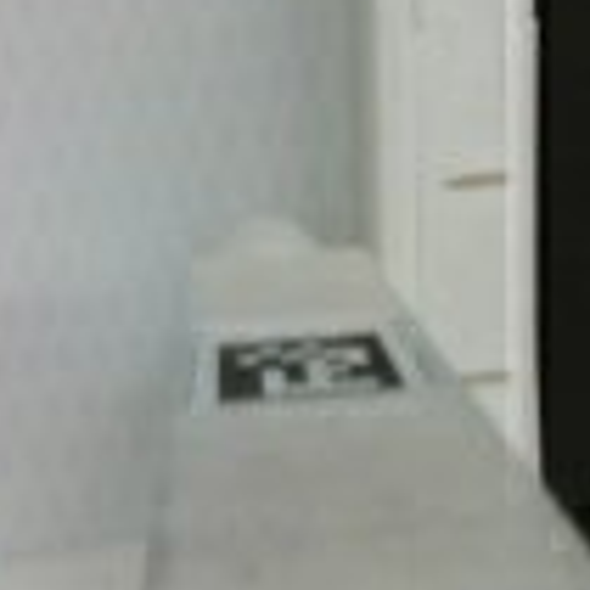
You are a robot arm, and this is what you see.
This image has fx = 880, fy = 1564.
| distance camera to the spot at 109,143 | 173 mm |
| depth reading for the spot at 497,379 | 159 mm |
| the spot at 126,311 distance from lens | 177 mm |
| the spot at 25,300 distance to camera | 174 mm |
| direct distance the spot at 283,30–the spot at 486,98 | 42 mm |
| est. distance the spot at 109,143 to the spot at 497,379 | 78 mm |
